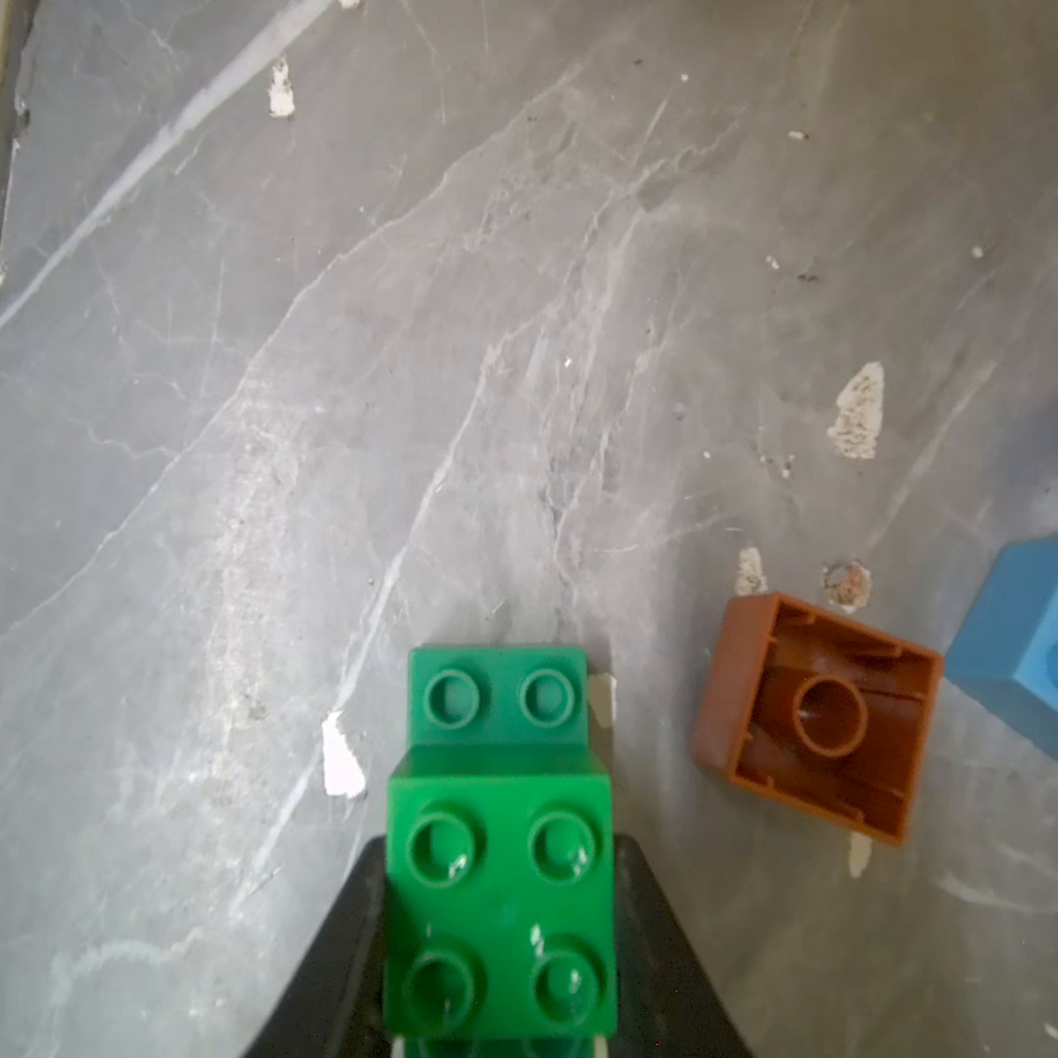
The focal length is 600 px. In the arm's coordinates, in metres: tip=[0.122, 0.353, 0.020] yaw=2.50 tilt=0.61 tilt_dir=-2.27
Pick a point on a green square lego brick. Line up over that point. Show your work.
Green square lego brick: at (502, 964)
Spot straight below the gripper: (493, 871)
Error right in the picture ≈ 0.000 m
Error up in the picture ≈ -0.004 m
Picture right, in the arm's axes = (cos(yaw), sin(yaw)) = (cos(2.50), sin(2.50)) = (-0.801, 0.598)
Picture up, in the arm's axes = (-sin(yaw), cos(yaw)) = (-0.598, -0.801)
Move = error right × picture right + error up × picture up = 0.000 × (-0.801, 0.598) + (-0.004) × (-0.598, -0.801) = (0.002, 0.003) m
Goal = tip + move = (0.122, 0.353) + (0.002, 0.003) = (0.124, 0.356) m
Length of the move = √(0.002² + 0.003²) = 0.004 m
Lined up before moving (within 0.02 m)? 0.004 < 0.02, so yes
